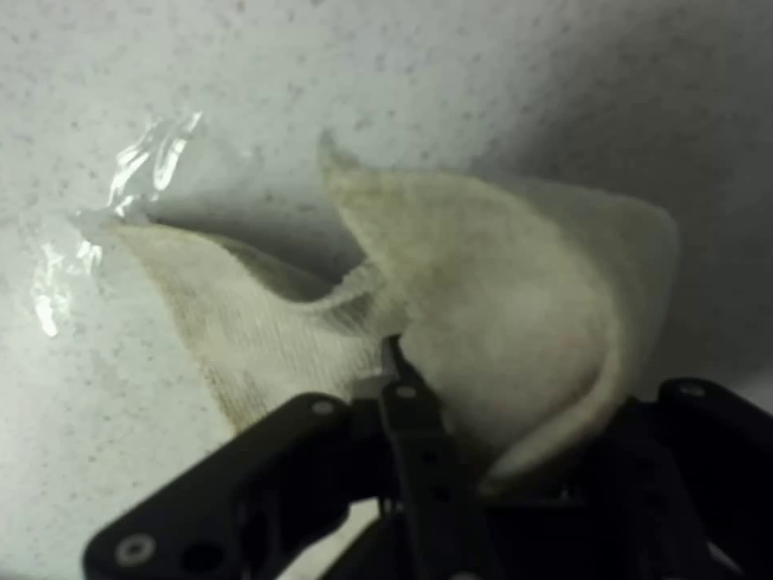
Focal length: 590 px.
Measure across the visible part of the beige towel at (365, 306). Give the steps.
Physical size ≈ 13.3 cm
Opposite edges: (140, 261), (644, 362)
Size in the image = √((644 − 140)² + (362 − 261)²) = 514 px
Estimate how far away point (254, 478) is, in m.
0.10
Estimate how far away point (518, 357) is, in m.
0.13
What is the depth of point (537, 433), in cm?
10.7
